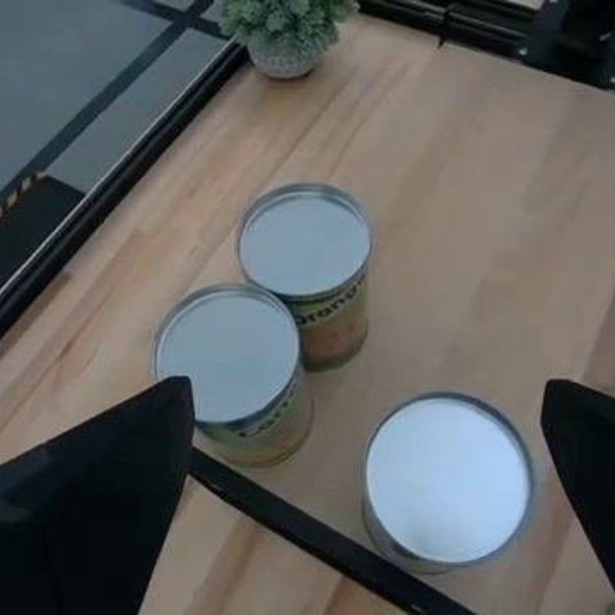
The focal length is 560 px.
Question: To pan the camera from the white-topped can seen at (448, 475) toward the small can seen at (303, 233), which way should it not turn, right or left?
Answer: Right

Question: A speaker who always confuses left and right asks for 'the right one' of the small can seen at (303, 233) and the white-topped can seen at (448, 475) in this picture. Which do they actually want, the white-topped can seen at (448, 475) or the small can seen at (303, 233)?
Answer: The small can

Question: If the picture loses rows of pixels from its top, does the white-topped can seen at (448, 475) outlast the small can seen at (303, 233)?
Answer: Yes

